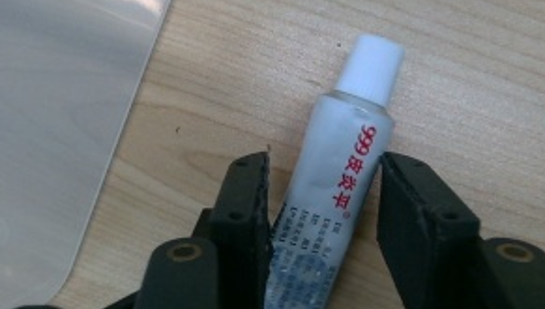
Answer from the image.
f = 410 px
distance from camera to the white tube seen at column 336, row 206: 90 millimeters.
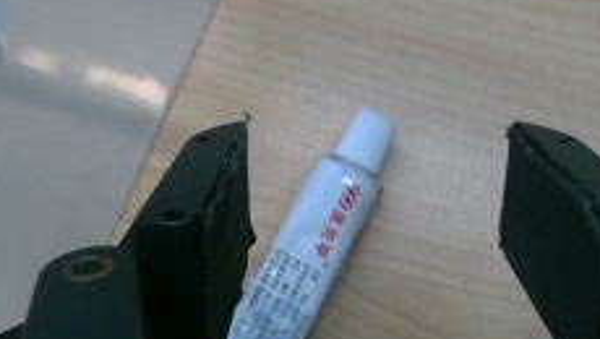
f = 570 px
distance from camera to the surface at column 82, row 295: 66 millimeters.
